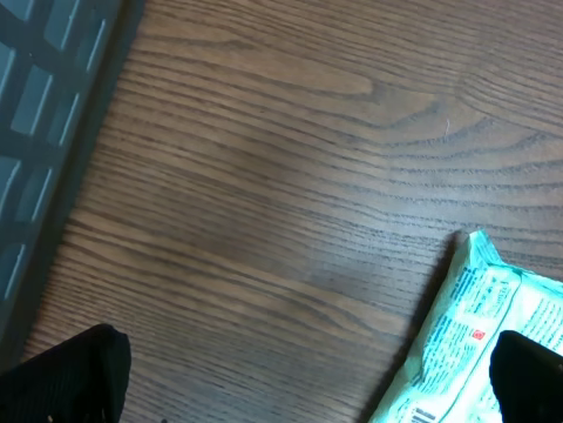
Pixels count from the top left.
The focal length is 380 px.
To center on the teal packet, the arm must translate right.
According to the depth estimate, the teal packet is 182 mm from the camera.
